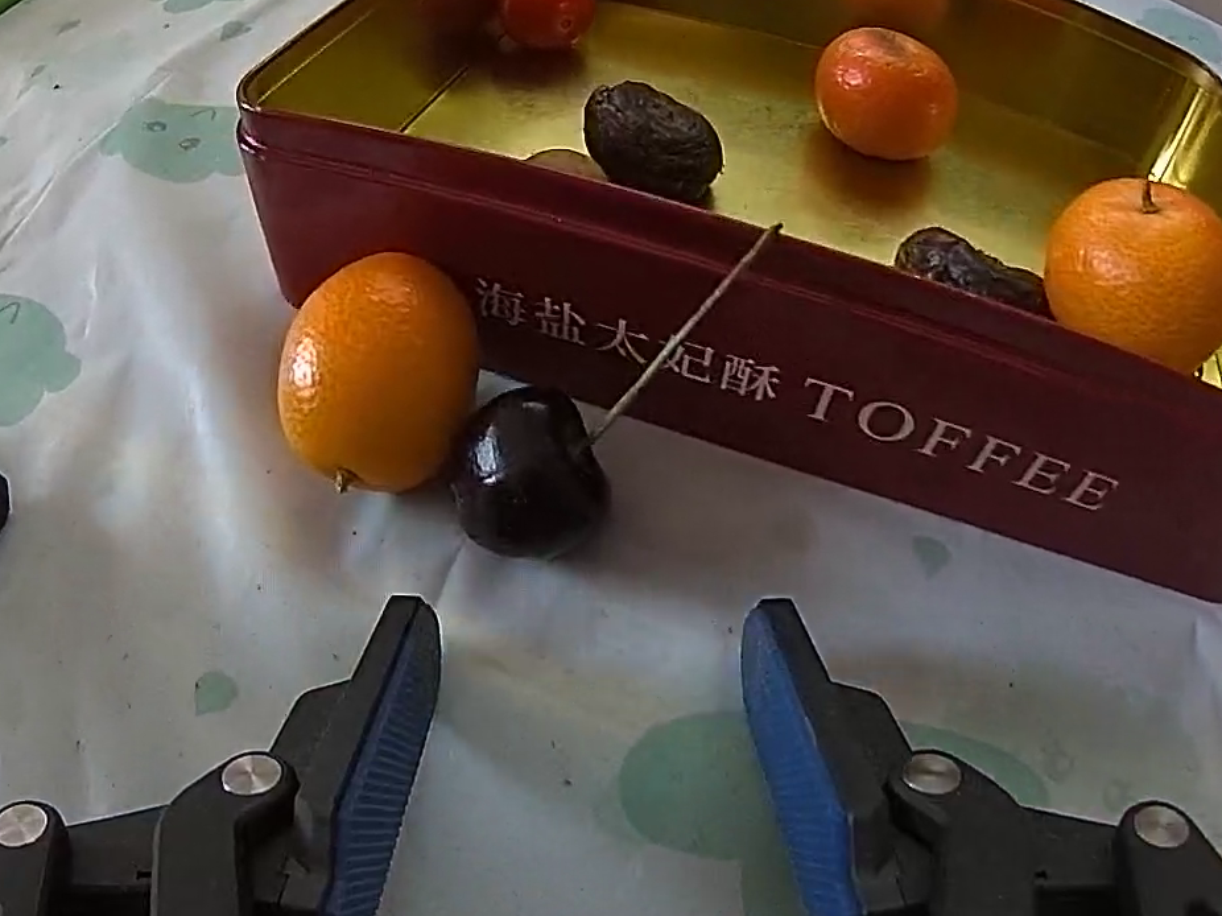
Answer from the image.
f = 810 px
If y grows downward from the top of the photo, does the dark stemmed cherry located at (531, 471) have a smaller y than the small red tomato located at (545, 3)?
no
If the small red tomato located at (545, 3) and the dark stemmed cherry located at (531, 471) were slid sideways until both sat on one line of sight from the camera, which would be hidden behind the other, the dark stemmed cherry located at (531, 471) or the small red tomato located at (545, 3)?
the small red tomato
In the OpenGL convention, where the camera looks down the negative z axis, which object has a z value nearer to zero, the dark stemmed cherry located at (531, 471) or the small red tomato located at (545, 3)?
the dark stemmed cherry
